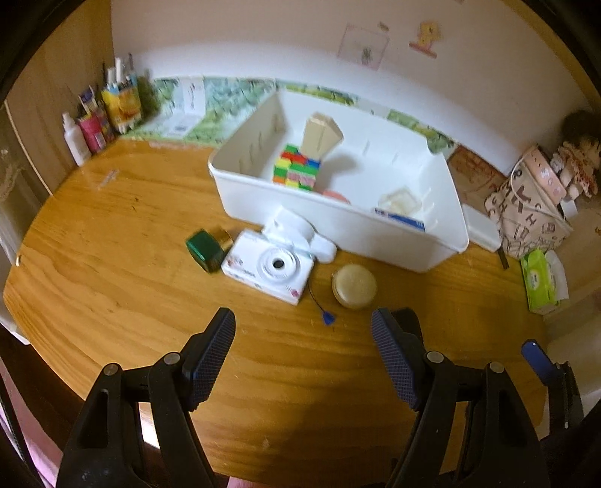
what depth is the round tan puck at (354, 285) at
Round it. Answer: About 25 cm from the camera.
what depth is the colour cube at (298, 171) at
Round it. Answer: About 27 cm from the camera.
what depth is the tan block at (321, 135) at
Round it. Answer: About 25 cm from the camera.
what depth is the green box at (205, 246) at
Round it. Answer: About 22 cm from the camera.
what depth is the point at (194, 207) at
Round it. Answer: About 29 cm from the camera.
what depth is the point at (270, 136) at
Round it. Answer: About 38 cm from the camera.
